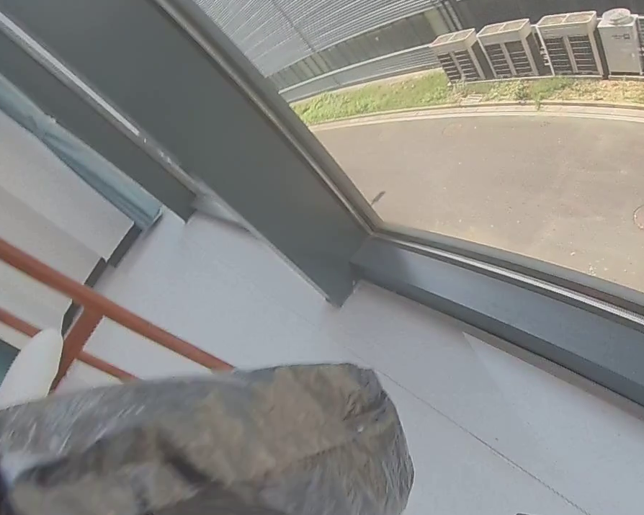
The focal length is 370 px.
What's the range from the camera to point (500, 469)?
37.9 cm.
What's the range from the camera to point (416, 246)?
64.8 cm.
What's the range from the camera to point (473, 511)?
36.3 cm.
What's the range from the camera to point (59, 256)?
250.5 cm.
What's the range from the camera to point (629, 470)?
28.7 cm.
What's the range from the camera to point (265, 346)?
84.5 cm.
